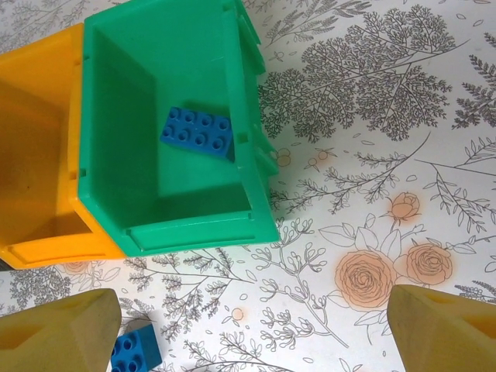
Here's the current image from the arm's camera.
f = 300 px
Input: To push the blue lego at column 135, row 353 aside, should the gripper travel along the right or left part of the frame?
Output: left
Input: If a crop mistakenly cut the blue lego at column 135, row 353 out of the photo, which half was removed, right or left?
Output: left
